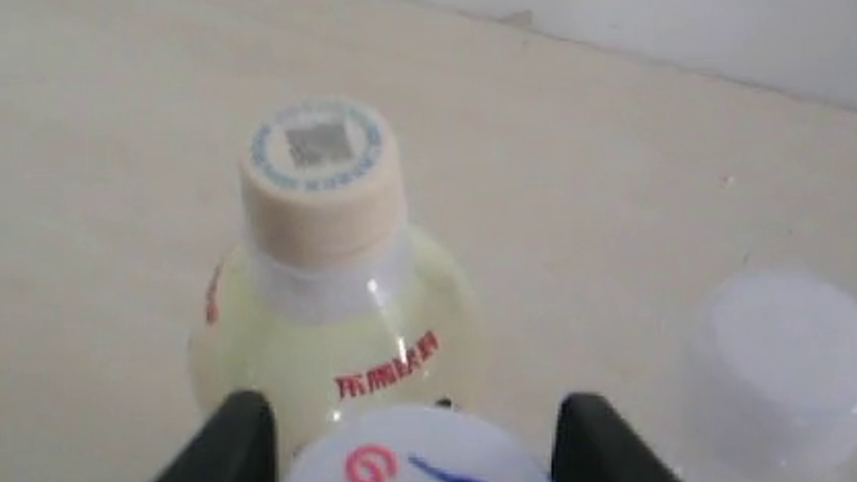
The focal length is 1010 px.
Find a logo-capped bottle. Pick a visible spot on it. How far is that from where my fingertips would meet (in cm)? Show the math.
Where the fingertips would meet: pixel (417, 464), depth ~ 12.0 cm
Logo-capped bottle: pixel (339, 314), depth ~ 19.4 cm
Forward = object depth - fingertip depth = 19.4 - 12.0 = 7.4 cm
Right of the fingertips ~ -1.5 cm
Down from the fingertips ~ -0.9 cm
Straight-line distance = sqrt(forward**2 + right**2 + down**2) = sqrt(7.4**2 + (-1.5)**2 + (-0.9)**2) = 7.6 cm
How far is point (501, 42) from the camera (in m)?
0.612
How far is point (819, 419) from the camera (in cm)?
16.3
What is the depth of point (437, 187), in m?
0.512
